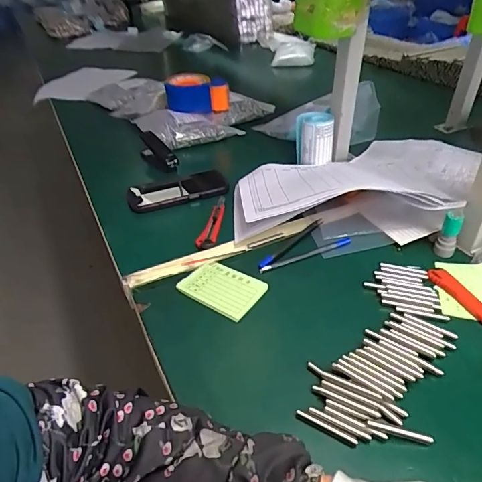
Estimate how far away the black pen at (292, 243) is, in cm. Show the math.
Opposite edges: (258, 268), (321, 221)
True size across the line of sight ≈ 11.1 cm
Size in the image = sqrt((321 - 258)^2 + (268 - 221)^2) = 79 px
Focal length ≈ 420 px
Distance from the camera = focal length * true size / size in the image = 420 * 11.1 / 79 = 59.0 cm
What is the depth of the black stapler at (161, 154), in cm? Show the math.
Opposite edges: (140, 134), (176, 170)
True size across the line of sight ≈ 9.9 cm
Size in the image = sqrt((176 - 140)^2 + (170 - 134)^2) = 51 px
Distance from the camera = focal length * true size / size in the image = 420 * 9.9 / 51 = 81.5 cm
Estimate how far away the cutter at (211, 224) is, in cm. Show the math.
Opposite edges: (225, 198), (198, 249)
True size across the line of sight ≈ 8.7 cm
Size in the image = sqrt((225 - 198)^2 + (249 - 198)^2) = 58 px
Distance from the camera = focal length * true size / size in the image = 420 * 8.7 / 58 = 63.0 cm
